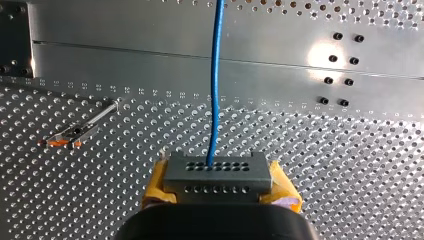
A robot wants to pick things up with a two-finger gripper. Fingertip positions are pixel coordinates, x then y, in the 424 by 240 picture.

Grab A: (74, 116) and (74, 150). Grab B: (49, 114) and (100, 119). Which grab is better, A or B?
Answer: A

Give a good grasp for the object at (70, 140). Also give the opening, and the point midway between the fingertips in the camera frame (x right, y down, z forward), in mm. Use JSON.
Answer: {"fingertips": [[73, 119], [76, 147]], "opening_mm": 30, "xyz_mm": [-144, 6, 314]}

